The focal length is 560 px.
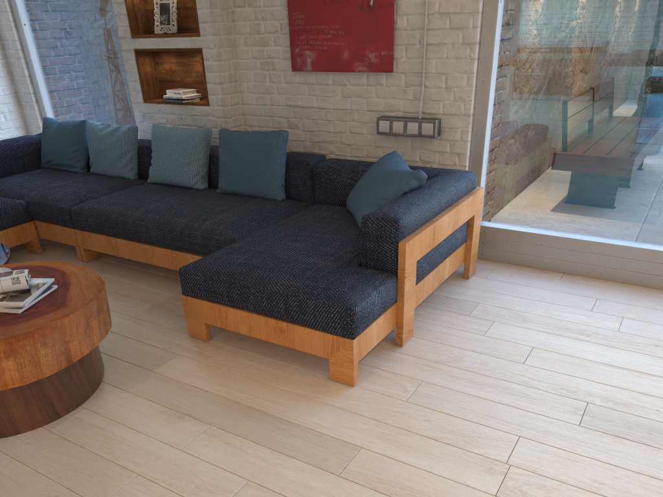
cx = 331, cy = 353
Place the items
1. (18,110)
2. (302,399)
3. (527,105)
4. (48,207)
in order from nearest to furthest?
(302,399) → (527,105) → (48,207) → (18,110)

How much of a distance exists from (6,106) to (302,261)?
444 cm

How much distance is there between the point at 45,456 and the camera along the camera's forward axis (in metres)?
2.17

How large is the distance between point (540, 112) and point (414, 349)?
1.63 metres

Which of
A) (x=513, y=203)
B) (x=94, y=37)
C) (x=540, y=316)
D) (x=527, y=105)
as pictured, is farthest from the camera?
(x=94, y=37)

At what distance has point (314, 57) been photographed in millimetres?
3643

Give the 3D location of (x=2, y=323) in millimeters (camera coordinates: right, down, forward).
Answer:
(-1261, -114, 2162)

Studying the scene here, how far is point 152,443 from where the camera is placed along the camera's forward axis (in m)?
2.21

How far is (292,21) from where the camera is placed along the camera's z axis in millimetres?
3611

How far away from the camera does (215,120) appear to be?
4.11 meters

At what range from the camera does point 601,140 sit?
10.2 feet

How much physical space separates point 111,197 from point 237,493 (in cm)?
266

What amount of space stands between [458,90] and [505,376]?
71.4 inches

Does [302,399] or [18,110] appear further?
[18,110]

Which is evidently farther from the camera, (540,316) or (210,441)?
(540,316)

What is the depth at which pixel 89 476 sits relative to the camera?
2061mm

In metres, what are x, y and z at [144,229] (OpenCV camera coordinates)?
(-1.13, -0.75, 3.43)

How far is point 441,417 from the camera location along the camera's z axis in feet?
7.52

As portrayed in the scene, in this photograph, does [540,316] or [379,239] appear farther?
[540,316]

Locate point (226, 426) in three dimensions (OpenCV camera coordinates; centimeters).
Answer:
(-43, 29, 229)

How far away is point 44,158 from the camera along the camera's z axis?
4.63m

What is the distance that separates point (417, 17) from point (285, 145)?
1043mm

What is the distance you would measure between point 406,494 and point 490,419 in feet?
1.82
